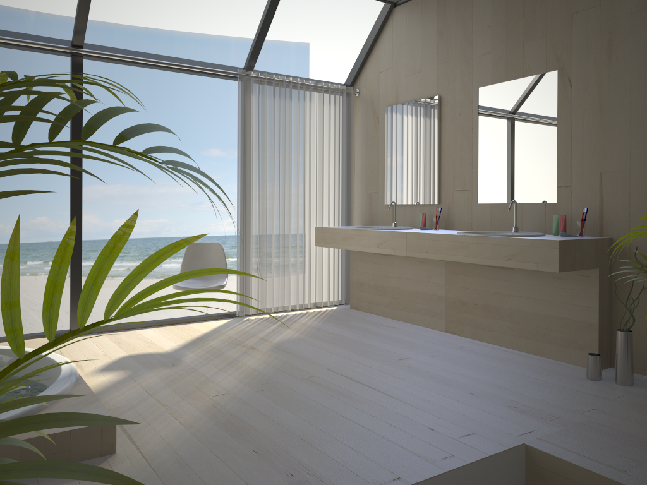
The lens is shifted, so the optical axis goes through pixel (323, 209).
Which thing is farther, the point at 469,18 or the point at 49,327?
the point at 469,18

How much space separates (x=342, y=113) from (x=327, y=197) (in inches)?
32.2

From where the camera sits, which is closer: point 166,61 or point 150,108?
point 166,61

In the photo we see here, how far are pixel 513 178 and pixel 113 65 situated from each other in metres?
12.4

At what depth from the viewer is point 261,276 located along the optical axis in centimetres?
485

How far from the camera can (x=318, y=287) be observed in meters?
5.18

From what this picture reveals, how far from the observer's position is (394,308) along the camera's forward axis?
473 cm

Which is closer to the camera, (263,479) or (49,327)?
(49,327)

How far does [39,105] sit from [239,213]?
13.2 ft

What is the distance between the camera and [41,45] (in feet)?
12.6

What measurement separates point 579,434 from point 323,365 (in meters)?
1.47

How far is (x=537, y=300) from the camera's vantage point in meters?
3.59

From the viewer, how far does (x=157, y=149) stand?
794mm

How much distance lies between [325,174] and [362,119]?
0.65 metres

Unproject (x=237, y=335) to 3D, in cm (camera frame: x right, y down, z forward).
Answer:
(-64, 93, 414)

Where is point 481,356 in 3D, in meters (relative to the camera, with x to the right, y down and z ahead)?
(1.01, 0.94, 3.57)

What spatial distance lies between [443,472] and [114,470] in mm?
1178

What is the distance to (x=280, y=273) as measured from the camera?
4941 millimetres

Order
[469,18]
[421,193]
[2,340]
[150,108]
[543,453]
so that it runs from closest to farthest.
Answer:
[543,453] < [2,340] < [469,18] < [421,193] < [150,108]

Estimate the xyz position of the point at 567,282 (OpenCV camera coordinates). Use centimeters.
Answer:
(149, 45, 342)

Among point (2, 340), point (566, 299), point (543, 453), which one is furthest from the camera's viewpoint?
point (2, 340)

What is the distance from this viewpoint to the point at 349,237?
4598 millimetres

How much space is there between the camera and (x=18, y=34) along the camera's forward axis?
3894 mm
